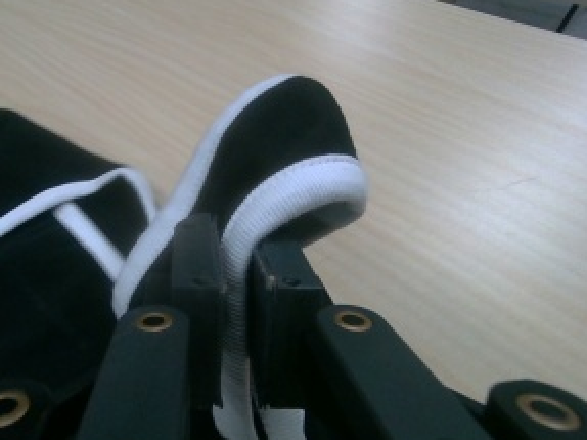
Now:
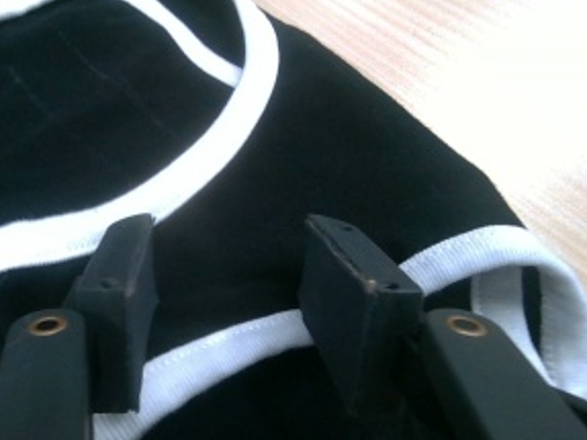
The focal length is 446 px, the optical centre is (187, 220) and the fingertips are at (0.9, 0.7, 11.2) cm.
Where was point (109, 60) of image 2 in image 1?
[50, 288]
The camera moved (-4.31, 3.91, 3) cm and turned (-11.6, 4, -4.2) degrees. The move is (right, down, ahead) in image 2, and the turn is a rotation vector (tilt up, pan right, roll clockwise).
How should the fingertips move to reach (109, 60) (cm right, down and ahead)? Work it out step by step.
In image 1: (50, 288)
Lens distortion: small
With the camera's turn undone = (50, 288) rotated by (11.6, -4, 4.2) degrees = (15, 186)
Disparity in y = 186 - 60 = 126 px
Pixels from centre = 186 - 220 = -34 px
Depth = (focal length × move down - pixels from centre × move ahead) / disparity = (446 × 3.91 - (-34) × 3) / 126 = (1743.86 - (-102)) / 126 = 1845.86 / 126 = 14.6 cm
Right of the camera = (x - centre x) × depth / focal length = (109 - 187) × 14.6 / 446 = -2.6 cm
Down from the camera = (y - centre y) × depth / focal length = (60 - 220) × 14.6 / 446 = -5.2 cm
From the fingertips = (right, down, depth) - fingertips = (-2.6, -5.2, 14.6) - (0.9, 0.7, 11.2) = (-3.5, -5.9, 3.4) cm
Is that point where the fingertips would close? no
